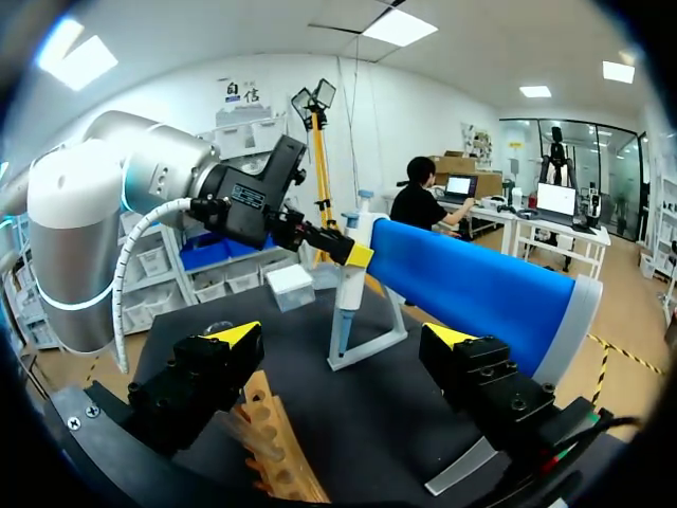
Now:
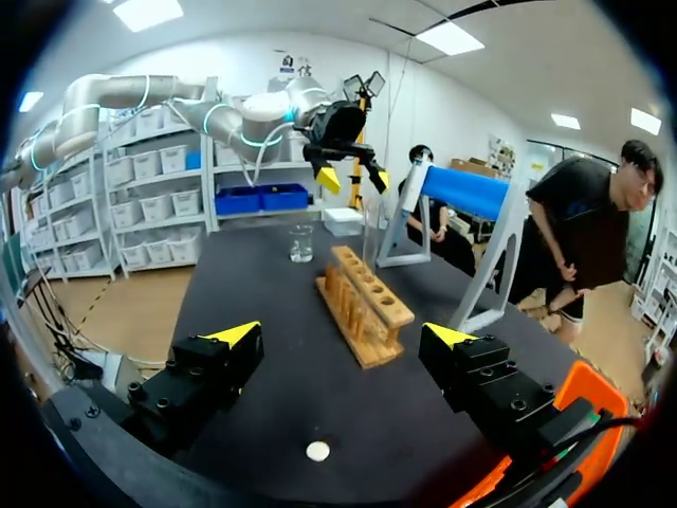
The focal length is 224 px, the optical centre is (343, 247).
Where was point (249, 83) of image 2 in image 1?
[195, 120]
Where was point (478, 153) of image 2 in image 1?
[453, 145]
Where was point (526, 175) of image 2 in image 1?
[505, 155]
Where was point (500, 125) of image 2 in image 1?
[470, 110]
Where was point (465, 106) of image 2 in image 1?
[430, 98]
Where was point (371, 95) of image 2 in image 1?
[324, 107]
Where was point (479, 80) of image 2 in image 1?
[439, 68]
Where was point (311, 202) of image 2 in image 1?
hidden
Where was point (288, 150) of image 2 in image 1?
hidden
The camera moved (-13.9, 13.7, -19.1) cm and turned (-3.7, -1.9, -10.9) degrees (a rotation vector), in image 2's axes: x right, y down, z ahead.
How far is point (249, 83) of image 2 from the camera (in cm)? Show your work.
Same point in image 1: (195, 120)
Lens distortion: too large to triangulate
Estimated depth ≈ 175.3 cm
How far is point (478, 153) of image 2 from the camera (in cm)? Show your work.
Same point in image 1: (453, 145)
Lens distortion: too large to triangulate
Estimated depth ≈ 327.9 cm
